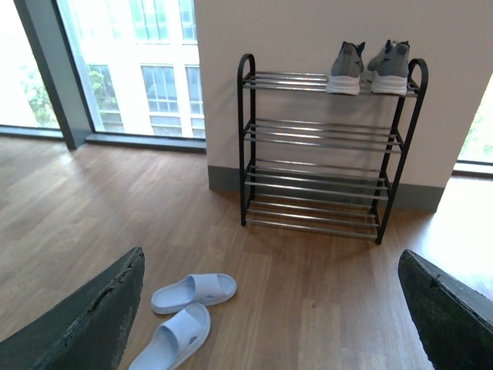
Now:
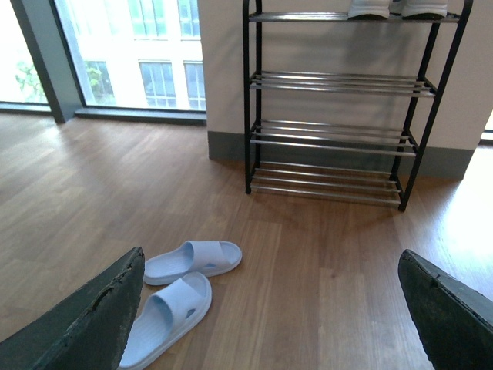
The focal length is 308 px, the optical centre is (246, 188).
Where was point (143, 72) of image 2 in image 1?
[145, 74]
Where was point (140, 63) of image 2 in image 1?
[142, 67]
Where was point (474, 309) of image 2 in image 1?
on the gripper
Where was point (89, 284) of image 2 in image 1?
on the gripper
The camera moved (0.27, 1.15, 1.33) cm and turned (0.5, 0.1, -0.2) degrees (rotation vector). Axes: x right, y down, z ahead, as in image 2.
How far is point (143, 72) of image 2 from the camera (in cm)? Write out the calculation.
Same point in image 1: (145, 74)
Lens distortion: small
Corrected for the turn = (145, 74) rotated by (-0.5, -0.1, 0.2) degrees = (145, 77)
Parallax in y = 77 - 72 = 5 px, too small to triangulate
Depth by eye ≈ 160.7 cm
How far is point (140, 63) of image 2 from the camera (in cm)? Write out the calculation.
Same point in image 1: (142, 67)
Lens distortion: small
Corrected for the turn = (142, 67) rotated by (-0.5, -0.1, 0.2) degrees = (142, 70)
Parallax in y = 70 - 63 = 7 px, too small to triangulate
Depth by eye ≈ 158.6 cm
